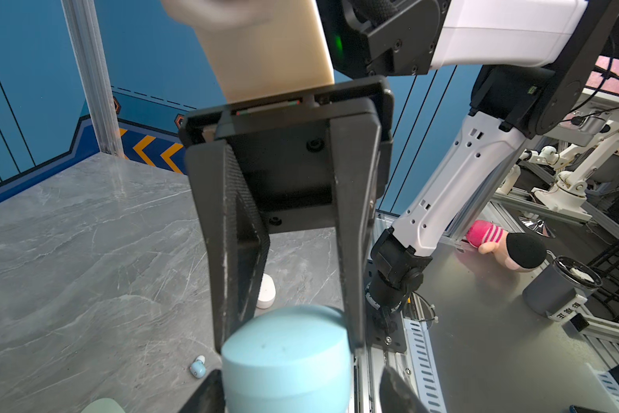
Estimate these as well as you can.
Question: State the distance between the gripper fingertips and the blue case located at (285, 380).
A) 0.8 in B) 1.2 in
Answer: B)

